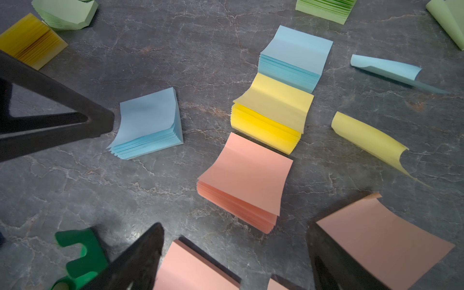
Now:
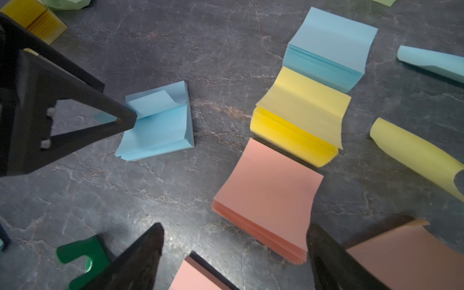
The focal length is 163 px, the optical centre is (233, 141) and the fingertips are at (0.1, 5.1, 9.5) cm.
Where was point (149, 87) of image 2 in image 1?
[142, 94]
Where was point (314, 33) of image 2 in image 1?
[282, 46]
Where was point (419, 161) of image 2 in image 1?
[371, 145]
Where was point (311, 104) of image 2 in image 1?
[281, 102]
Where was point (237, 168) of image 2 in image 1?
[219, 158]
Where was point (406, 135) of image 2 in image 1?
[360, 125]
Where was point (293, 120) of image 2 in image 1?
[264, 113]
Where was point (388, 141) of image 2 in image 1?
[346, 130]
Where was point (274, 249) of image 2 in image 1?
[253, 224]
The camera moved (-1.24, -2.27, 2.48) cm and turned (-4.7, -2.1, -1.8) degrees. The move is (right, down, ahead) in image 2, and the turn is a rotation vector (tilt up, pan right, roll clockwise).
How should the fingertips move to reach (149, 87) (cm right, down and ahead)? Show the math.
In image 1: (142, 94)
Lens distortion: small
Without the rotation = (142, 94) rotated by (4.7, 2.1, 1.8) degrees = (149, 77)
Disparity in y = 77 - 87 = -10 px
Pixels from centre = 77 - 141 = -64 px
Depth = (focal length * move down - pixels from centre * move ahead) / disparity = (163 * (-2.27) - (-64) * 2.48) / (-10) = (-370.01 - (-158.72)) / (-10) = -211.29 / (-10) = 21.1 cm
Right of the camera: about -10.9 cm
Down from the camera: about -6.4 cm
Offset = (right, down, depth) - fingertips = (-10.9, -6.4, 21.1) - (0.1, 5.1, 9.5) = (-11.0, -11.5, 11.6) cm
Between the fingers? no
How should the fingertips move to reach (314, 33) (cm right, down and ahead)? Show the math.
In image 1: (282, 46)
Lens distortion: small
Without the rotation = (282, 46) rotated by (4.7, 2.1, 1.8) degrees = (295, 28)
Disparity in x = 295 - 314 = -19 px
Pixels from centre = 295 - 233 = 62 px
Depth = (focal length * move right - pixels from centre * move ahead) / disparity = (163 * (-1.24) - 62 * 2.48) / (-19) = (-202.12 - 153.76) / (-19) = -355.88 / (-19) = 18.7 cm
Right of the camera: about 9.3 cm
Down from the camera: about -11.5 cm
Offset = (right, down, depth) - fingertips = (9.3, -11.5, 18.7) - (0.1, 5.1, 9.5) = (9.2, -16.6, 9.2) cm
Between the fingers? no
